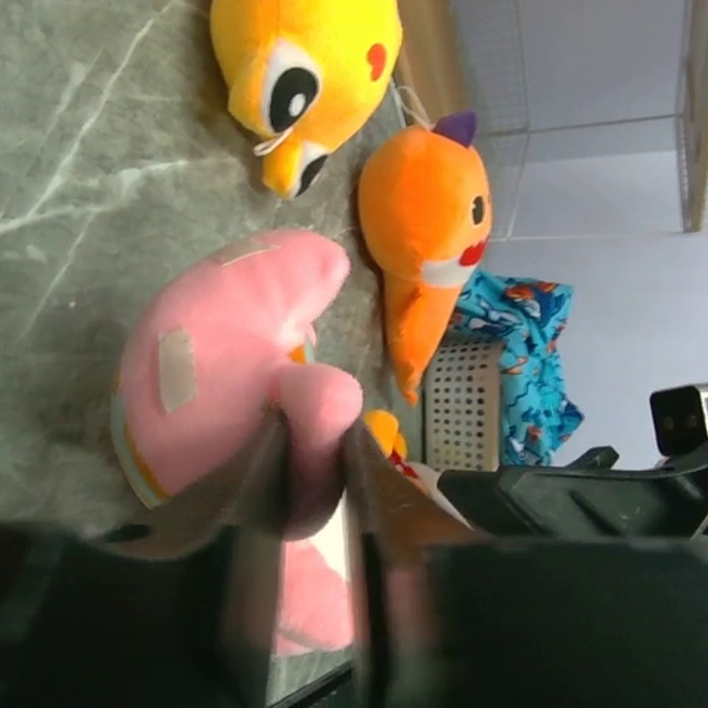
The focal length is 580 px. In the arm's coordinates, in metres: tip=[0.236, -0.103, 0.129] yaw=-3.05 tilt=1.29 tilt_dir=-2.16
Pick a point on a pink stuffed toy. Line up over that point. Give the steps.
Pink stuffed toy: pixel (210, 354)
Spot straight below the gripper: (8, 399)
Offset right in the picture ≈ -0.007 m, ignoring height (the point only appears right of the landing spot because of the viewpoint)
Offset up in the picture ≈ 0.019 m
Picture right, in the arm's axes = (cos(yaw), sin(yaw)) = (cos(-3.05), sin(-3.05)) = (-0.996, -0.091)
Picture up, in the arm's axes = (-sin(yaw), cos(yaw)) = (0.091, -0.996)
Move = offset right × picture right + offset up × picture up = -0.007 × (-0.996, -0.091) + 0.019 × (0.091, -0.996) = (0.009, -0.018) m
New position = tip + move = (0.236, -0.103) + (0.009, -0.018) = (0.245, -0.121) m
Length of the move = √(0.009² + (-0.018)²) = 0.02012 m
Lined up before moving (within 0.02 m)? 0.02012 ≥ 0.02, so no
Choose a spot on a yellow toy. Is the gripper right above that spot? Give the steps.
Yellow toy: pixel (307, 65)
Spot straight below the gripper: (8, 399)
Offset right in the picture ≈ 0.088 m
Offset up in the picture ≈ 0.139 m
Picture right, in the arm's axes = (cos(yaw), sin(yaw)) = (cos(-3.05), sin(-3.05)) = (-0.996, -0.091)
Picture up, in the arm's axes = (-sin(yaw), cos(yaw)) = (0.091, -0.996)
Move = offset right × picture right + offset up × picture up = 0.088 × (-0.996, -0.091) + 0.139 × (0.091, -0.996) = (-0.075, -0.146) m
New position = tip + move = (0.236, -0.103) + (-0.075, -0.146) = (0.161, -0.249) m
Length of the move = √((-0.075)² + (-0.146)²) = 0.164 m
Lined up (within 0.02 m)? 0.164 ≥ 0.02, so no
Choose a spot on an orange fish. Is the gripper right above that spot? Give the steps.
Orange fish: pixel (425, 205)
Spot straight below the gripper: (8, 399)
Offset right in the picture ≈ 0.257 m
Offset up in the picture ≈ 0.114 m
Picture right, in the arm's axes = (cos(yaw), sin(yaw)) = (cos(-3.05), sin(-3.05)) = (-0.996, -0.091)
Picture up, in the arm's axes = (-sin(yaw), cos(yaw)) = (0.091, -0.996)
Move = offset right × picture right + offset up × picture up = 0.257 × (-0.996, -0.091) + 0.114 × (0.091, -0.996) = (-0.246, -0.137) m
New position = tip + move = (0.236, -0.103) + (-0.246, -0.137) = (-0.010, -0.240) m
Length of the move = √((-0.246)² + (-0.137)²) = 0.282 m
Lined up (within 0.02 m)? 0.282 ≥ 0.02, so no
